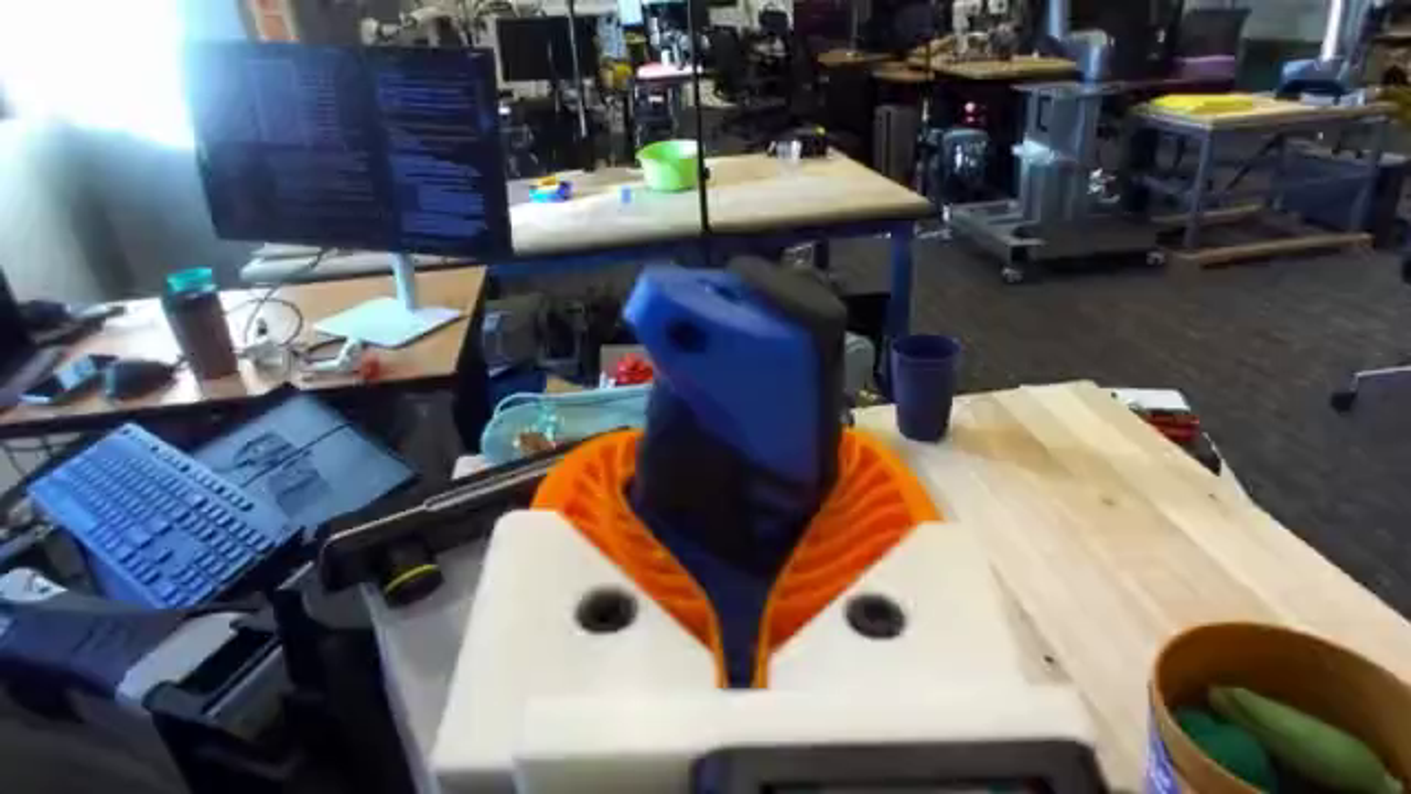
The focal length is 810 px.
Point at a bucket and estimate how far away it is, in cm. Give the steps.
Location: (669, 157)
Edge pixels: (640, 165), (695, 165)
Size in pixels = 695 - 640 = 55 px
Physical size ≈ 15.6 cm
Distance = focal length · physical size / size in pixels = 810 · 15.6 / 55 = 229.7 cm
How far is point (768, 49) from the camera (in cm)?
467.3
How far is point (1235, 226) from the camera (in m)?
3.902
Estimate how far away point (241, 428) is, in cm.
91.8
